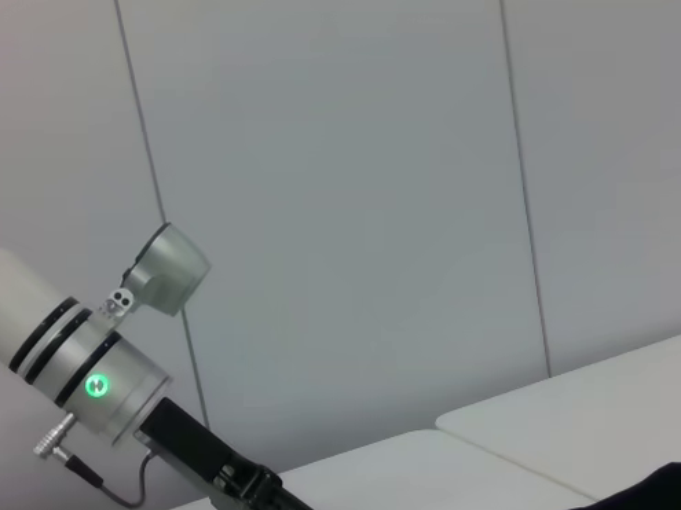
The depth at point (295, 297) is 84.3 centimeters.
Point (604, 6) and point (407, 323) are 40.8 centimeters apart.
Point (417, 344) appears at a camera distance of 89.5 centimeters.
Point (417, 344) lies at a distance from point (352, 171) of about 20.0 centimeters.
Seen from the camera, point (407, 323) lies at a depth of 88.9 centimeters.
